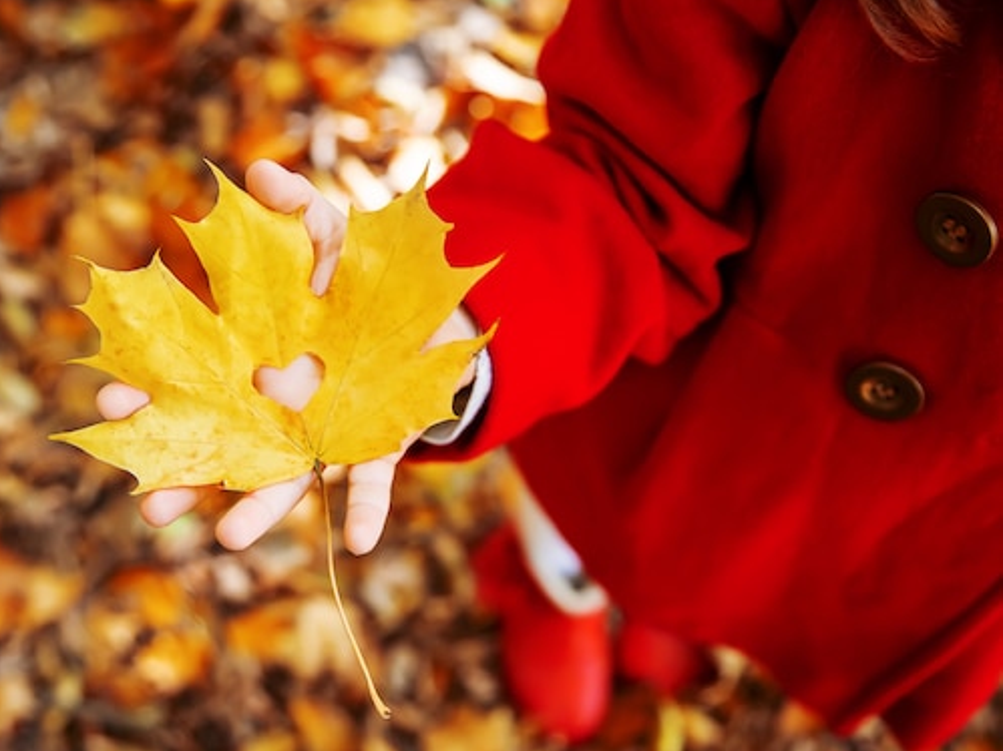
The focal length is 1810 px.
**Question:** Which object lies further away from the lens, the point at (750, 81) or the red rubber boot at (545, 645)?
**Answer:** The red rubber boot at (545, 645).

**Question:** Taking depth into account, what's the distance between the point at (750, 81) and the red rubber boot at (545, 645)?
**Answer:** 21.0 inches.

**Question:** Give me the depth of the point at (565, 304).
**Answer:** 29.7 inches.

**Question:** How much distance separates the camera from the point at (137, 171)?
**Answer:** 54.3 inches.

